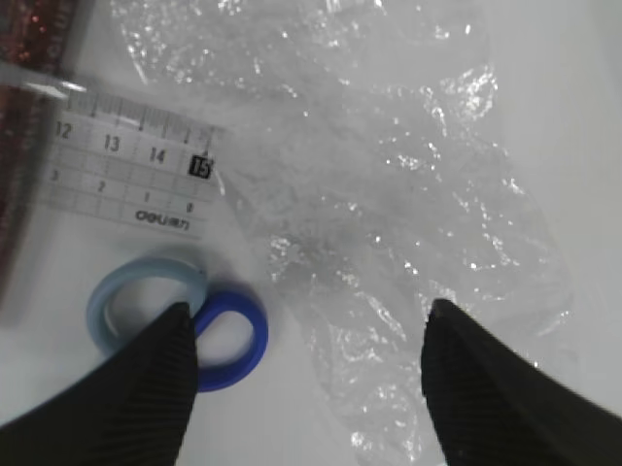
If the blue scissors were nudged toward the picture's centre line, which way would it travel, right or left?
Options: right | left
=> right
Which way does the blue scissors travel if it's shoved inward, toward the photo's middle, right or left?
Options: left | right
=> right
